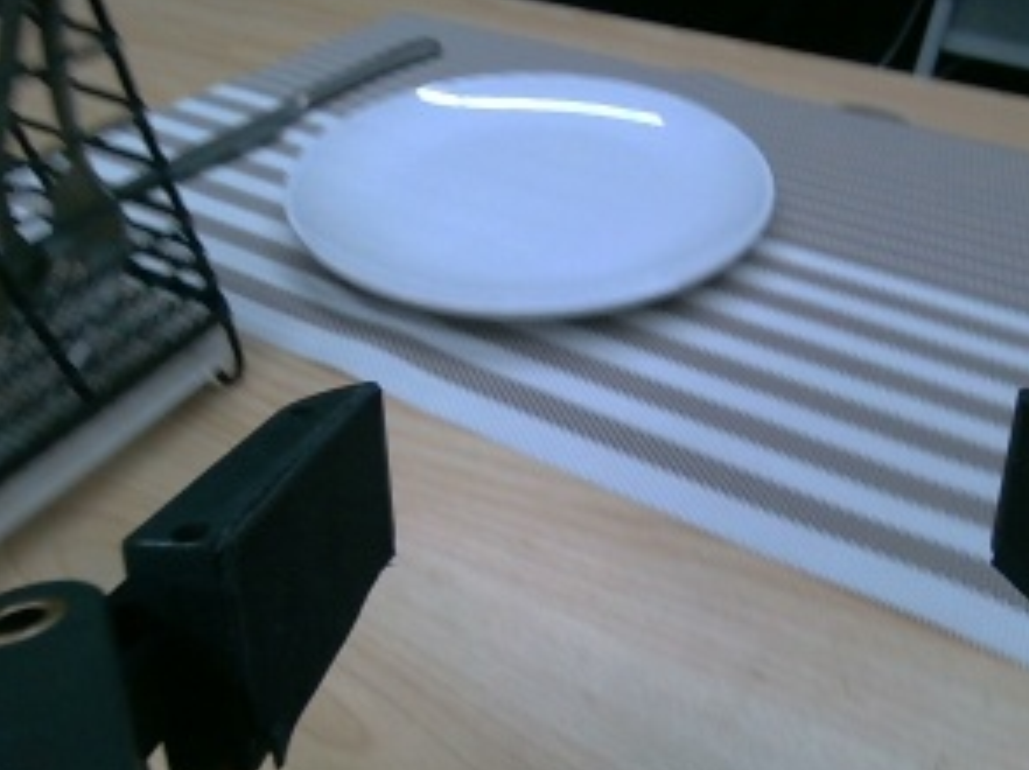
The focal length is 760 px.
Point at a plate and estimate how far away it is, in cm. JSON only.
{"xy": [509, 194], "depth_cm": 33.5}
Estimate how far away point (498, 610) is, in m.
0.19
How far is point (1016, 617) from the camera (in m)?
0.19
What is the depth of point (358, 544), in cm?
8.1
